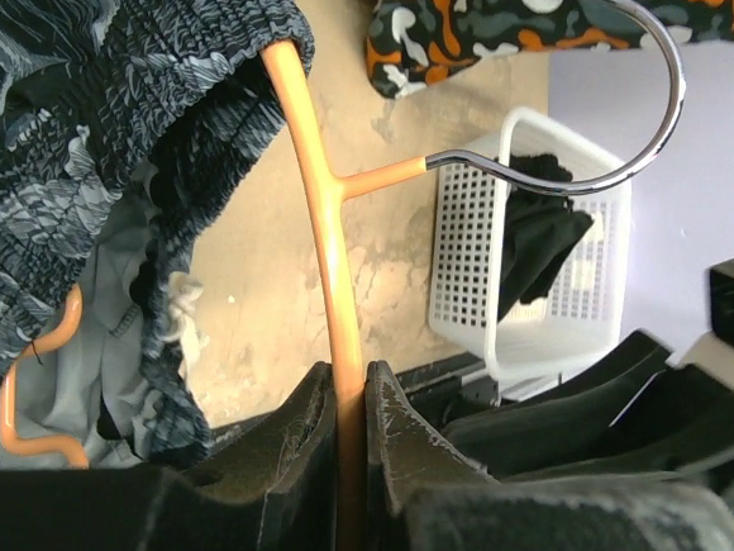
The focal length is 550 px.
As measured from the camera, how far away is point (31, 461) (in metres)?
0.300

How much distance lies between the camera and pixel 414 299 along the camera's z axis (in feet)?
1.899

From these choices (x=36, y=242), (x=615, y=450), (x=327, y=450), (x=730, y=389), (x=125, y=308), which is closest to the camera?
(x=327, y=450)

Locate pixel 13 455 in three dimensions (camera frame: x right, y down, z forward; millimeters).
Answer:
(-190, 97, 295)

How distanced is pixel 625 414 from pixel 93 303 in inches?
11.50

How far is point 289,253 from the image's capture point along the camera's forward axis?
455 mm

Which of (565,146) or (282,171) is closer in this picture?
(282,171)

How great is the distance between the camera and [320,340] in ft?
1.597

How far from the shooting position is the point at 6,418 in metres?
0.282

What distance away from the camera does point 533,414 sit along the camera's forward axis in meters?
0.263

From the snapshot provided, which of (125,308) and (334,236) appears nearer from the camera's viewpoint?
(334,236)

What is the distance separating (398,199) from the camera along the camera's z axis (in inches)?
21.67

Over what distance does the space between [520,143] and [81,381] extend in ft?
1.542

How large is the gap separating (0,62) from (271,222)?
26.3 cm

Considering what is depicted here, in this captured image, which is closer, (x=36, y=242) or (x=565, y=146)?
(x=36, y=242)

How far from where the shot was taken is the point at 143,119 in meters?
0.142

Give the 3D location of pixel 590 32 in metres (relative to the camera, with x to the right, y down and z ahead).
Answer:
(0.156, -0.169, 0.373)

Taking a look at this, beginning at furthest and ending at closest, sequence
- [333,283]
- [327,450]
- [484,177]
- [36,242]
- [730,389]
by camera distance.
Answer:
[484,177] > [730,389] > [36,242] > [333,283] > [327,450]

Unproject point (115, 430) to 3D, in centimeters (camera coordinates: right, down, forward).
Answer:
(-15.2, 9.3, 33.1)

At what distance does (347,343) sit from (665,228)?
72.4 centimetres

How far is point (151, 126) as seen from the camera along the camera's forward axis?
142 millimetres

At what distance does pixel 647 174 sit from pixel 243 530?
0.799m

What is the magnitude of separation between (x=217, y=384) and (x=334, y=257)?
0.325 meters
